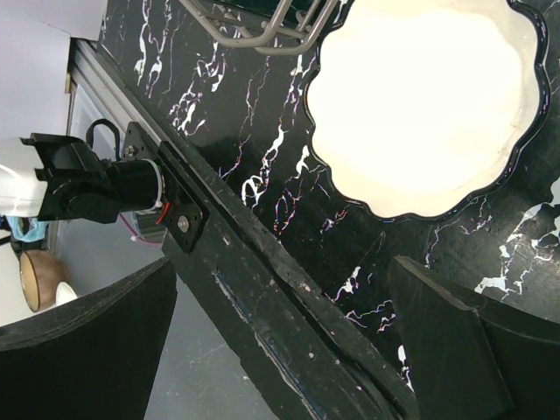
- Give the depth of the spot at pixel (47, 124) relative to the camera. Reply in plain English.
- I'd estimate 685 mm.
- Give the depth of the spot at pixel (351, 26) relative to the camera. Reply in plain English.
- I'd estimate 231 mm.
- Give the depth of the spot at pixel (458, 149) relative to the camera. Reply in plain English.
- I'd estimate 221 mm.
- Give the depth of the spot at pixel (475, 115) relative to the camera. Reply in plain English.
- I'd estimate 215 mm.
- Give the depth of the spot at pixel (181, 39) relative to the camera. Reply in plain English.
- I'd estimate 422 mm.
